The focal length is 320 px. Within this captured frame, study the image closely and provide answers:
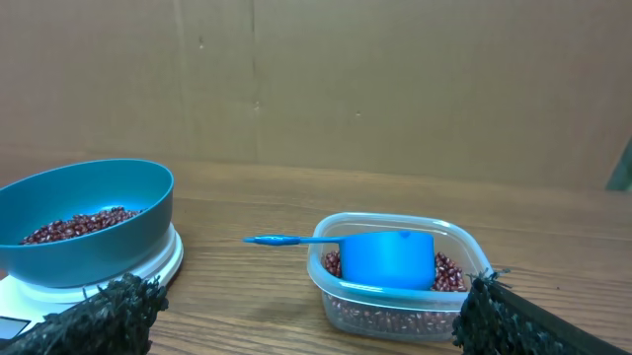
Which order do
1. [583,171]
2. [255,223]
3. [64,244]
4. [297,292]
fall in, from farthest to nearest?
[583,171] > [255,223] > [297,292] > [64,244]

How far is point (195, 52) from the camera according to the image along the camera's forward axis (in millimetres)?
585

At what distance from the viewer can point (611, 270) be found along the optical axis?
0.388 metres

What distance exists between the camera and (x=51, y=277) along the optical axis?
0.266 meters

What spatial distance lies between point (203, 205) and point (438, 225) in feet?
1.131

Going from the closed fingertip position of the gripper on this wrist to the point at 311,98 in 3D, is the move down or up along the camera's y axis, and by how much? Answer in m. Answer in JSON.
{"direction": "up", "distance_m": 0.179}

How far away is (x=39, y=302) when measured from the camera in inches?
11.30

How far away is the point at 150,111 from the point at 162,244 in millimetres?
400

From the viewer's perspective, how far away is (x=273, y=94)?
599 millimetres

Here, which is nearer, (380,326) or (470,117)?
(380,326)

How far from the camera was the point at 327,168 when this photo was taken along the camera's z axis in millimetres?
647

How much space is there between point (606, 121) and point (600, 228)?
19.9 cm

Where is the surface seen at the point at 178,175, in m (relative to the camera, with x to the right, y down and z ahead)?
(-0.254, -0.001, 0.601)

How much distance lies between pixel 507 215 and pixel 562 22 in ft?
1.025

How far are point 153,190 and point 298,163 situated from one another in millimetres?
313

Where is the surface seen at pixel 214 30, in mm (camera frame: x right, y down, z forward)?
(-175, -259, 565)

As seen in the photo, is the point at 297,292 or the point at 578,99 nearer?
the point at 297,292

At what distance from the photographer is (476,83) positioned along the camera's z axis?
1.791 feet

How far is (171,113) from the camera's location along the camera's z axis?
2.099 feet

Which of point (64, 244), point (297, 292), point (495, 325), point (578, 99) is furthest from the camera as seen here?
point (578, 99)

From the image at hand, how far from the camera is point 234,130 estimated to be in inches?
25.12

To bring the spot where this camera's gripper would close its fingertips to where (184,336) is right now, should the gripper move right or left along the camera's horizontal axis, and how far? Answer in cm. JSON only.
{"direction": "left", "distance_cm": 11.8}

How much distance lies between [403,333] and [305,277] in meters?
0.125

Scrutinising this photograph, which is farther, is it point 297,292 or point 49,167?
point 49,167

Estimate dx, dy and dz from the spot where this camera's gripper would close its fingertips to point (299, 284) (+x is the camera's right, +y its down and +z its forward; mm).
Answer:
(-15, 86, 259)

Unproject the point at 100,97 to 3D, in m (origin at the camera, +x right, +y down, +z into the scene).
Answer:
(-0.432, -0.160, 0.643)

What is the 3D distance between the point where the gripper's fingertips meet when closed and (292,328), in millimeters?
235
